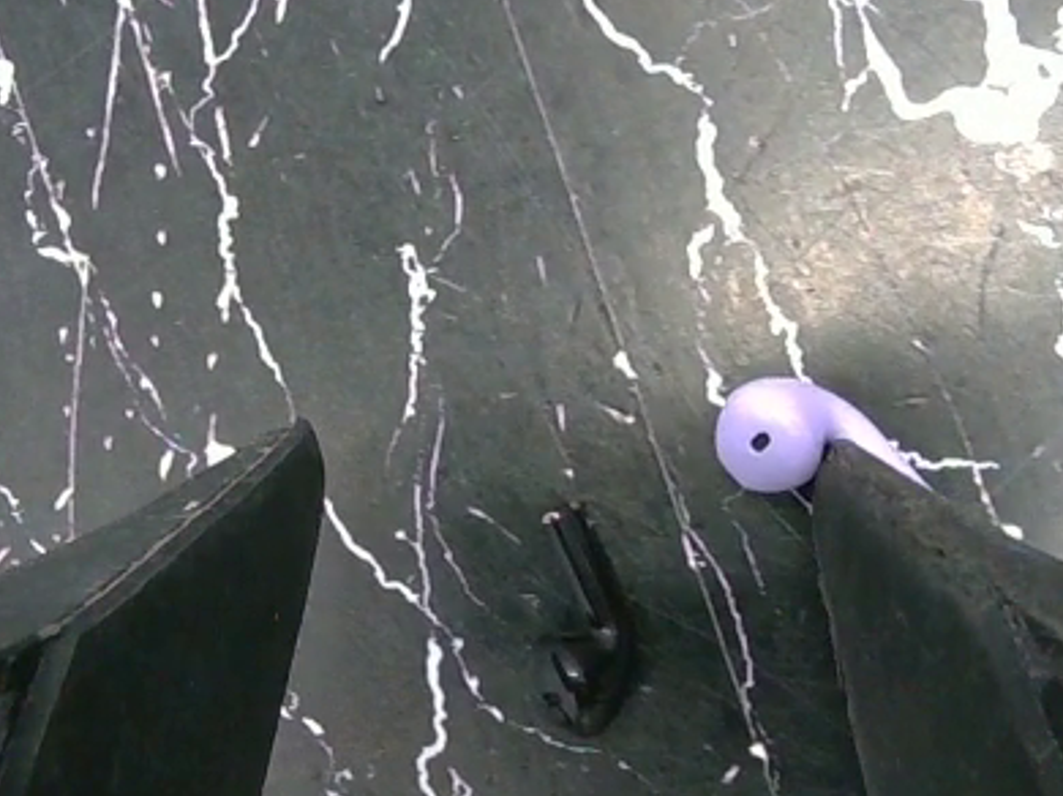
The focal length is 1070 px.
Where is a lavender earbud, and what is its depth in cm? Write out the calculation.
Position in the image: (778, 423)
Endpoints: (715, 436), (887, 436)
Size in the image = 887 - 715 = 172 px
Actual size ≈ 2.4 cm
Distance = focal length × actual size / size in the image = 1070 × 2.4 / 172 = 14.9 cm
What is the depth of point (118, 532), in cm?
10.5
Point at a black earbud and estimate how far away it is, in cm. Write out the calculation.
Position in the image: (590, 661)
Endpoints: (590, 524), (590, 734)
Size in the image = 734 - 524 = 210 px
Actual size ≈ 3.0 cm
Distance = focal length × actual size / size in the image = 1070 × 3.0 / 210 = 15.3 cm
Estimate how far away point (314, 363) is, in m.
0.172
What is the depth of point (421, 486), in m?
0.167
